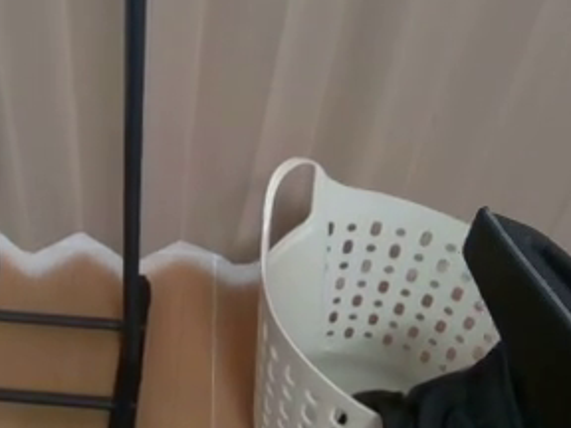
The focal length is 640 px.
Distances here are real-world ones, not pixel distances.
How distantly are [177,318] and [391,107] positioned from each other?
505 mm

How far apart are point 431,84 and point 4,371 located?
0.813 metres

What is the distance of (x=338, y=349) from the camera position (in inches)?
43.33

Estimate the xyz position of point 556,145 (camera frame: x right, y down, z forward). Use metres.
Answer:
(0.448, -0.111, 1.182)

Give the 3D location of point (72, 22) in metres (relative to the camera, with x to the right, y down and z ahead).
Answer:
(-0.321, -0.289, 0.972)

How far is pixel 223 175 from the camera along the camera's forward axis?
115.6 cm

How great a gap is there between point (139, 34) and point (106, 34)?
1.055 feet

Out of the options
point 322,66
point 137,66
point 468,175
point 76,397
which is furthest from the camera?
point 468,175

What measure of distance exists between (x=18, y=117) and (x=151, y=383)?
18.76 inches

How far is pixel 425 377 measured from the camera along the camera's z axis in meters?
1.084

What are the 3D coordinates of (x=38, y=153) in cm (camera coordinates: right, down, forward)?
(-41.6, -10.3, 106.8)

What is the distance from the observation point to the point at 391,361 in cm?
110.5

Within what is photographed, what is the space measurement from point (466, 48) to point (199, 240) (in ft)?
1.879

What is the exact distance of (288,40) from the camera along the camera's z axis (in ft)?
3.236

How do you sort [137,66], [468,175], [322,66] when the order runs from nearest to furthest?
1. [137,66]
2. [322,66]
3. [468,175]

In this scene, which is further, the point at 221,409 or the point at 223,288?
the point at 223,288

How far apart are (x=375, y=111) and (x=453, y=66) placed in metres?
0.130

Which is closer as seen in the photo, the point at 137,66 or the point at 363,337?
the point at 137,66

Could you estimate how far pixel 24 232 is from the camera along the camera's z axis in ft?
3.747

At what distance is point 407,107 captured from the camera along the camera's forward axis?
42.91 inches

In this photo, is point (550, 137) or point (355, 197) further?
point (550, 137)

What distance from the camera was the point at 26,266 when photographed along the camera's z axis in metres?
1.181

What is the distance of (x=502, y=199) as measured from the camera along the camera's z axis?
1.243 meters
